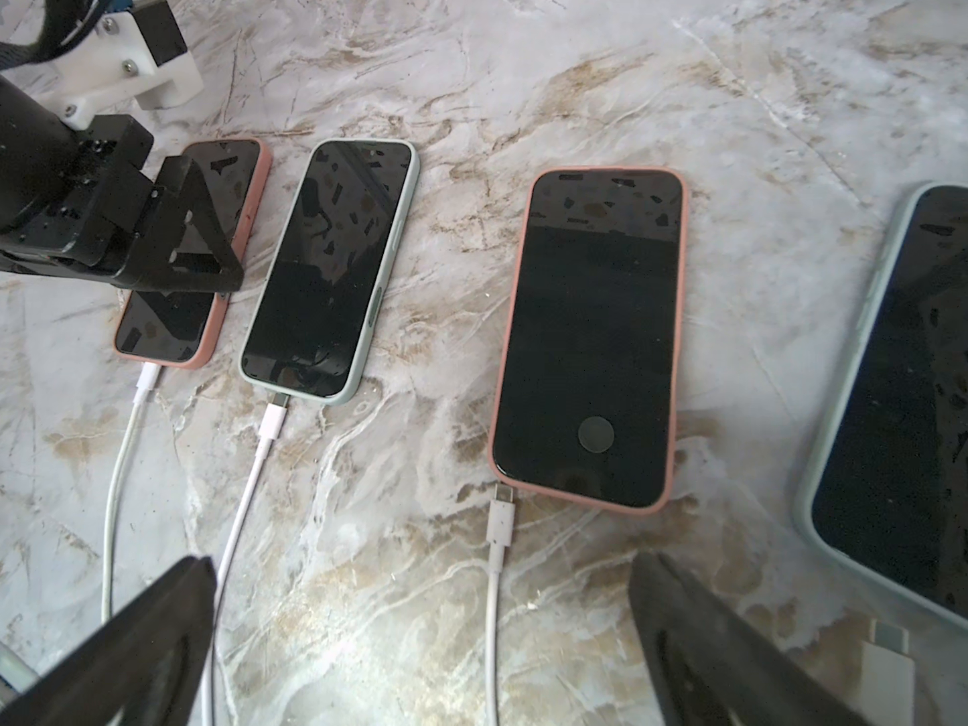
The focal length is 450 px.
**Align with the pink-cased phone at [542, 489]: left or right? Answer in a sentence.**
Compared with the jaws, the pink-cased phone at [542, 489] is off to the right.

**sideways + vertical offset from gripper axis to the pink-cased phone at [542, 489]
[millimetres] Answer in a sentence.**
In gripper coordinates, pointing the fingers straight at the pink-cased phone at [542, 489] calls for a shift of 46 millimeters to the right and 55 millimeters down.

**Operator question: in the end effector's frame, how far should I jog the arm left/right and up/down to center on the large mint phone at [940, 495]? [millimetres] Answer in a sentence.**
Aligning the claw with the large mint phone at [940, 495] in the gripper's own frame takes 172 millimeters to the right and 29 millimeters down.

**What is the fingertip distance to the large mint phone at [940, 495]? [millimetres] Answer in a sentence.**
The distance separating the large mint phone at [940, 495] from the fingertips is 182 millimeters.

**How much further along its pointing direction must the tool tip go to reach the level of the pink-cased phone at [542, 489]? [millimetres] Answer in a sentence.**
Counting only the direction the gripper points, the pink-cased phone at [542, 489] is ahead of the jaw tips by 77 millimeters.

